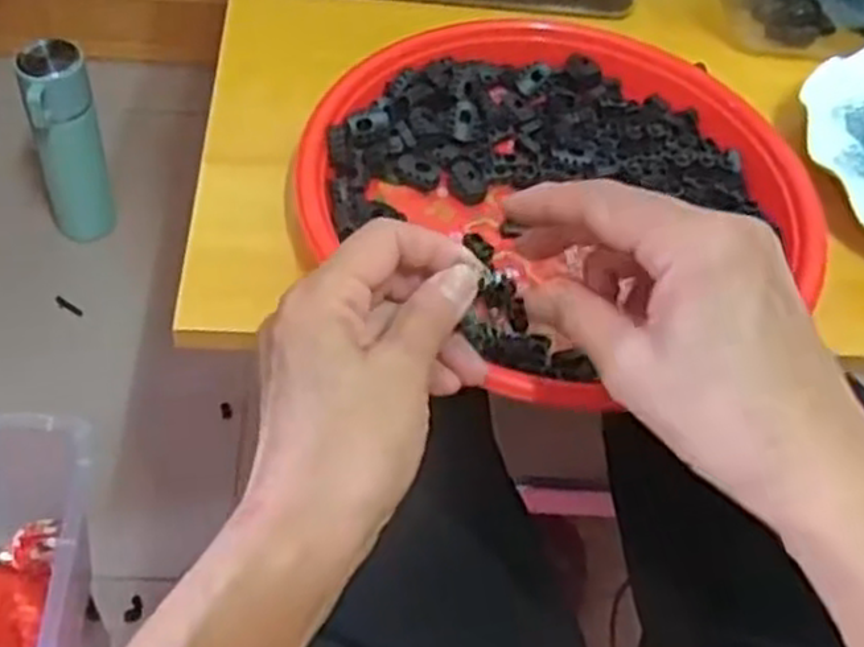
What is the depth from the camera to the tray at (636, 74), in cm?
46.6
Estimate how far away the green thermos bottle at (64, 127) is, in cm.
102.0
